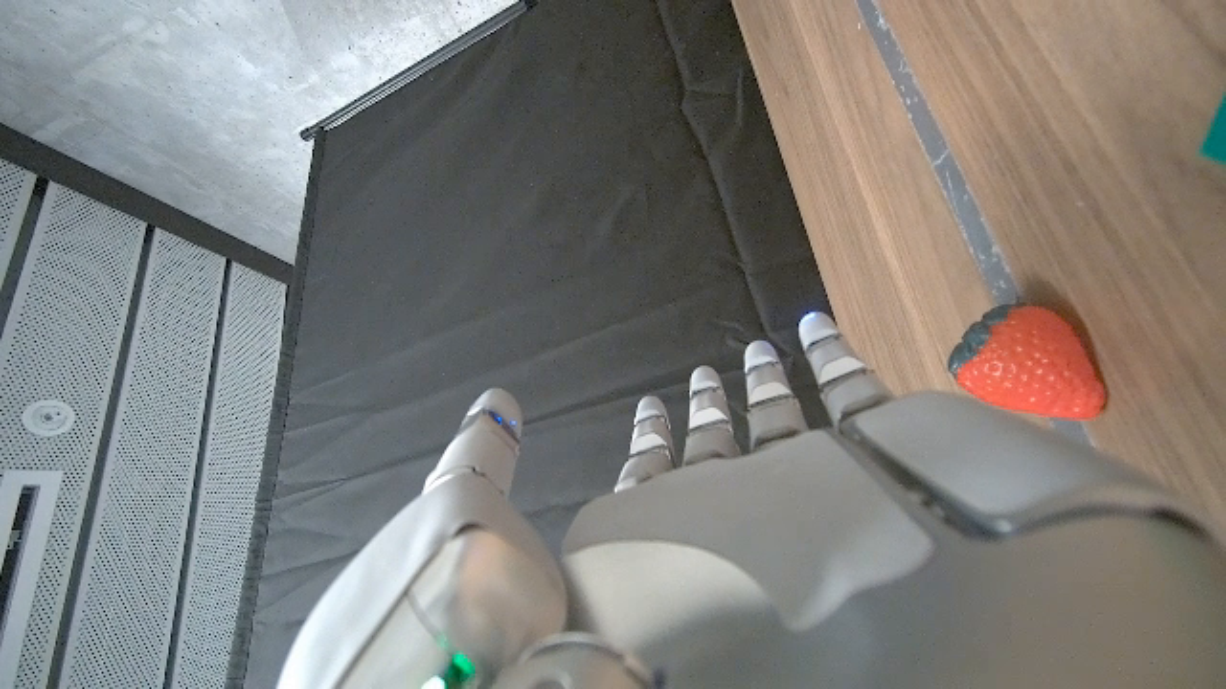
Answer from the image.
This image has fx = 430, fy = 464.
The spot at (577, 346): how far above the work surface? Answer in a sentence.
Its height is 30.6 cm.
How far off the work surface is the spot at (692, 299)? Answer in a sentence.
It's 14.8 cm up.
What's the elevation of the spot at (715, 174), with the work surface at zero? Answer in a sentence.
Its height is 8.2 cm.
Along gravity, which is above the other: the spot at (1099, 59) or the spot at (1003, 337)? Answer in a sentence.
The spot at (1003, 337) is higher.
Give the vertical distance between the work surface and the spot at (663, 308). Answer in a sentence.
It's 18.6 cm up.
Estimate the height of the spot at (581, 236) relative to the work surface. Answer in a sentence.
Its height is 28.1 cm.
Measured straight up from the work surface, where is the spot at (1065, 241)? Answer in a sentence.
Its height is 0.0 cm.
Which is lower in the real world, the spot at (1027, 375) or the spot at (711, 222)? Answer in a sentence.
It's the spot at (1027, 375).
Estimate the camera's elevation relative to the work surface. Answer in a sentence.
The camera is at 14.5 cm.
